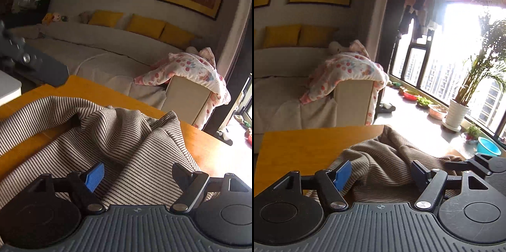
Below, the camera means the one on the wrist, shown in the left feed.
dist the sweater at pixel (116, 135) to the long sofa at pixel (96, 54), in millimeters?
Straight line: 1089 mm.

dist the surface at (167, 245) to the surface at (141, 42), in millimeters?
Straight line: 1582 mm.

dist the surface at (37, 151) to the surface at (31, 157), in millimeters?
Straight line: 25 mm.

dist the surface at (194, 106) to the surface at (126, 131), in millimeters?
Straight line: 677 mm.

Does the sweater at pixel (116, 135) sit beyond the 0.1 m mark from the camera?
Yes

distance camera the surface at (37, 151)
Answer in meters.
Roughly 0.193 m from the viewpoint.

